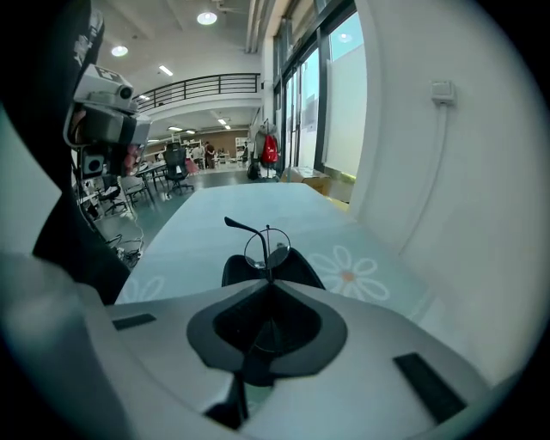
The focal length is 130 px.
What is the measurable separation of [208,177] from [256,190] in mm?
3822

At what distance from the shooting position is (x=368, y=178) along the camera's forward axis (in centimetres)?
53.6

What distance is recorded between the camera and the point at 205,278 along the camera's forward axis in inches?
7.79

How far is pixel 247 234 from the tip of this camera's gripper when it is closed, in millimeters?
210

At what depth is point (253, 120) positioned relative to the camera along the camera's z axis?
4212 millimetres

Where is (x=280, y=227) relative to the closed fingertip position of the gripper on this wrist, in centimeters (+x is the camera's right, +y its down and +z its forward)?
(2.6, -2.4, 22.9)

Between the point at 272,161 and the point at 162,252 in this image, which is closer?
the point at 162,252

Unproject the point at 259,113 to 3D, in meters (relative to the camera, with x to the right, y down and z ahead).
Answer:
(-0.441, -3.436, 3.657)

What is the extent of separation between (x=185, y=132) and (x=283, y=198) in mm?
5795

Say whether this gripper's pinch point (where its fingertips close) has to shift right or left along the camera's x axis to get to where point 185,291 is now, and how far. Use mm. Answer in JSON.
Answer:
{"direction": "left", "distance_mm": 137}

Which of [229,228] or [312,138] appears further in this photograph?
[312,138]

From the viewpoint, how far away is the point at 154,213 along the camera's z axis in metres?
1.768

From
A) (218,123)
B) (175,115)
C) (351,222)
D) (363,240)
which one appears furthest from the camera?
(218,123)

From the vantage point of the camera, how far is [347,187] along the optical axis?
3.994 feet

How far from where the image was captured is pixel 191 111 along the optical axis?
3119 mm

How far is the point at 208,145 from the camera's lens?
408.3 cm

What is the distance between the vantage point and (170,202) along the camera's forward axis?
6.986 feet

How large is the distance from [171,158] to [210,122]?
3100mm

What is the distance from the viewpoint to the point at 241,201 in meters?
0.481

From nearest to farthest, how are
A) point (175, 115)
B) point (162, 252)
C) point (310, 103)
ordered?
point (162, 252)
point (310, 103)
point (175, 115)

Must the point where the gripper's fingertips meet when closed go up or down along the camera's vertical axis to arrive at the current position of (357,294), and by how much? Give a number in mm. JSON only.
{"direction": "down", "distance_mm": 75}

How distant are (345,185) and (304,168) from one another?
46.8 cm

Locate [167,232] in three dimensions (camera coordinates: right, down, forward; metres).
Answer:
(-0.296, 0.046, 0.300)

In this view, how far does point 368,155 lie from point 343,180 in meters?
0.802

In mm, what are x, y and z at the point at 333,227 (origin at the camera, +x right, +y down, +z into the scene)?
(164, 31, 334)

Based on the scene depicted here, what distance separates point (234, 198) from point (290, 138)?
7.344ft

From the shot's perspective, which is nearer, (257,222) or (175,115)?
(257,222)
